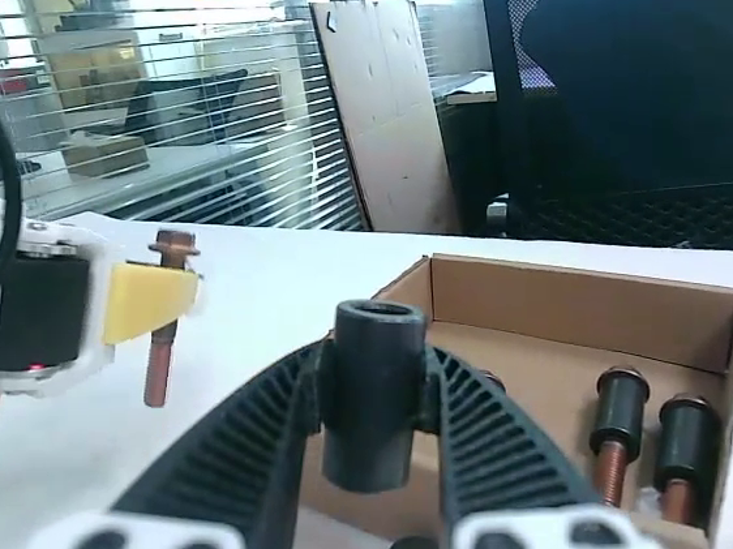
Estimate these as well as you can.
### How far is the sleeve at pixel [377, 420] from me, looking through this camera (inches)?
4.8 in

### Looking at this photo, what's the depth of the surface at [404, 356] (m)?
0.119 m

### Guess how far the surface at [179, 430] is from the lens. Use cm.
30.0 cm

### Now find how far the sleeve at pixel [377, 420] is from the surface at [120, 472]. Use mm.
204 mm

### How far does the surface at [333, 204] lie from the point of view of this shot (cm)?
121.8 cm

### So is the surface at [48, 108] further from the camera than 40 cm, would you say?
yes

